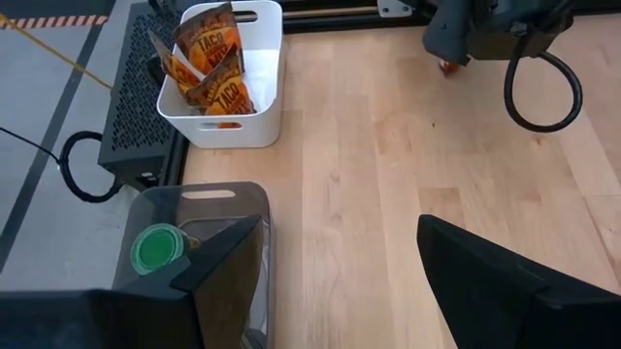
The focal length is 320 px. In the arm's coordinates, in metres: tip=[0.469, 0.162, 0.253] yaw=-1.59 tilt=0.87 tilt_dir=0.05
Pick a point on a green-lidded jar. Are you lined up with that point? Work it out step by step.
Green-lidded jar: pixel (158, 246)
Going straight down, the gripper lands at: (344, 314)
Offset right in the picture ≈ -0.150 m
Offset up in the picture ≈ 0.040 m
Picture right, in the arm's axes = (cos(yaw), sin(yaw)) = (cos(-1.59), sin(-1.59)) = (-0.019, -1.000)
Picture up, in the arm's axes = (-sin(yaw), cos(yaw)) = (1.000, -0.019)
Move = offset right * picture right + offset up * picture up = -0.150 * (-0.019, -1.000) + 0.040 * (1.000, -0.019) = (0.043, 0.149) m
Target = tip + move = (0.469, 0.162) + (0.043, 0.149) = (0.512, 0.311) m
Length of the move = sqrt(0.043^2 + 0.149^2) = 0.155 m
Lined up (within 0.02 m)? 0.155 >= 0.02, so no
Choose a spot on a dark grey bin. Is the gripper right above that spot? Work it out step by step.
Dark grey bin: pixel (210, 198)
Going straight down, the gripper lands at: (344, 314)
Offset right in the picture ≈ -0.137 m
Offset up in the picture ≈ 0.109 m
Picture right, in the arm's axes = (cos(yaw), sin(yaw)) = (cos(-1.59), sin(-1.59)) = (-0.019, -1.000)
Picture up, in the arm's axes = (-sin(yaw), cos(yaw)) = (1.000, -0.019)
Move = offset right * picture right + offset up * picture up = -0.137 * (-0.019, -1.000) + 0.109 * (1.000, -0.019) = (0.112, 0.135) m
Target = tip + move = (0.469, 0.162) + (0.112, 0.135) = (0.581, 0.297) m
Length of the move = sqrt(0.112^2 + 0.135^2) = 0.175 m
Lined up (within 0.02 m)? 0.175 >= 0.02, so no
